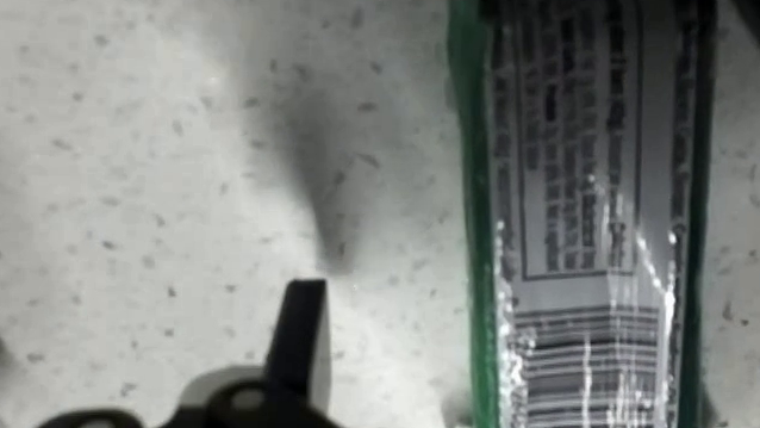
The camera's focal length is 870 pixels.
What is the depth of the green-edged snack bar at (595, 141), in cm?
13.7
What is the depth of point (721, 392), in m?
0.18
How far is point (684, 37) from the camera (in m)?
0.13
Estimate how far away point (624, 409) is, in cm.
16.0
